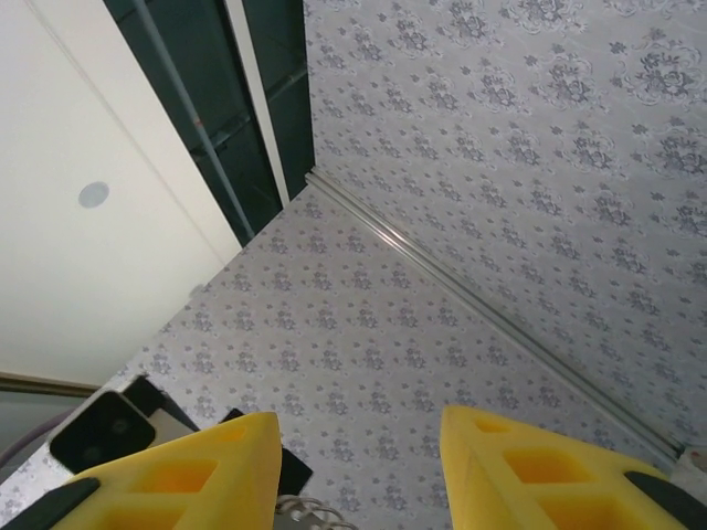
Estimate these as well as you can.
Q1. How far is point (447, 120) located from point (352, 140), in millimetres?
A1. 251 mm.

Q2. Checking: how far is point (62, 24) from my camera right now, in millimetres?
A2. 1412 mm.

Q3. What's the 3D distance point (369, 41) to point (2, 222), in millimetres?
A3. 1779 mm.

